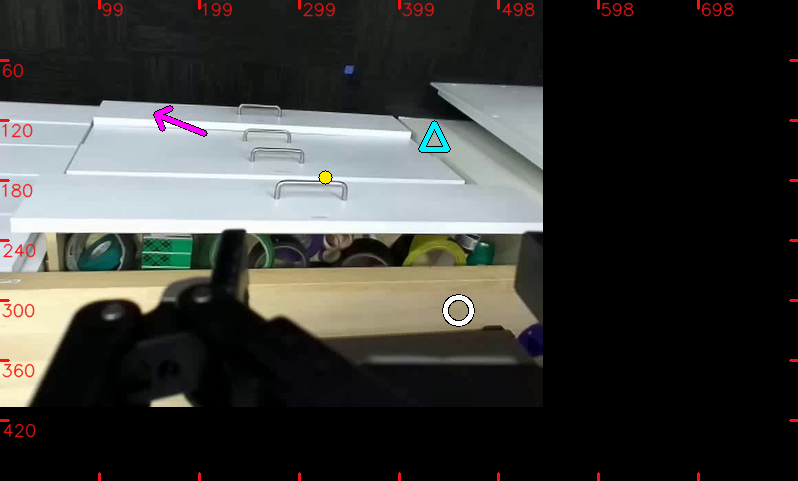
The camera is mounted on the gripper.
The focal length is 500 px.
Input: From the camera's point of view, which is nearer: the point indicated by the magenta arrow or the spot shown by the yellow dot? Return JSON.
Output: {"value": "spot shown by the yellow dot"}
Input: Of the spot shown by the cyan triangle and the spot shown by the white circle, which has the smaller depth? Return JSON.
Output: {"value": "spot shown by the white circle"}
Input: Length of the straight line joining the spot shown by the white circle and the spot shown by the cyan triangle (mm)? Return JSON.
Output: {"value_mm": 655}
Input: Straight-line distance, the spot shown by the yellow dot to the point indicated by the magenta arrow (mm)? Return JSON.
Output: {"value_mm": 493}
